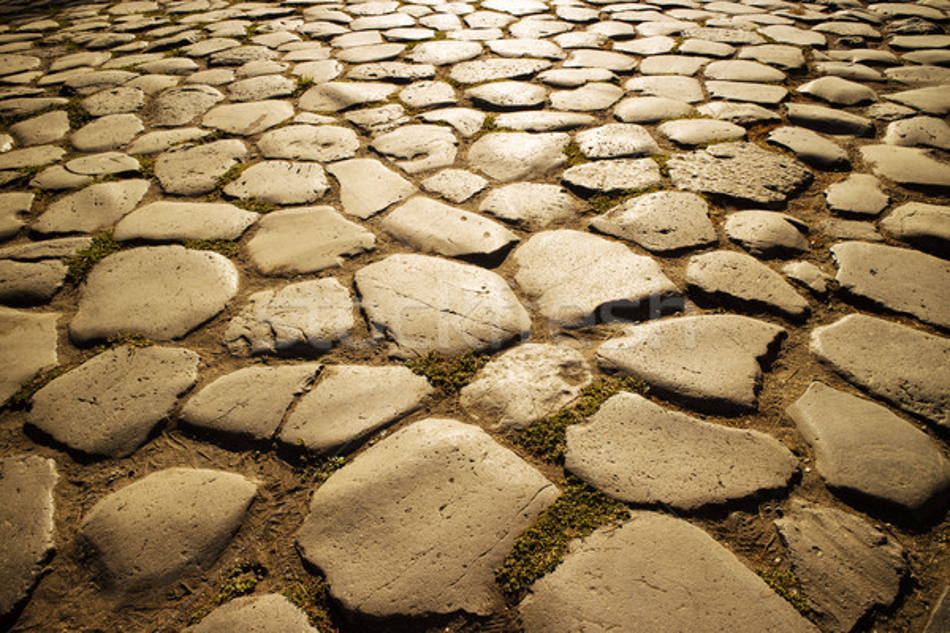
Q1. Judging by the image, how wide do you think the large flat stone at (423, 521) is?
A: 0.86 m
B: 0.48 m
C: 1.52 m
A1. B

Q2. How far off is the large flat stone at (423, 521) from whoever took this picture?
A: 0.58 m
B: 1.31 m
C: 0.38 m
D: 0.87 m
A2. B

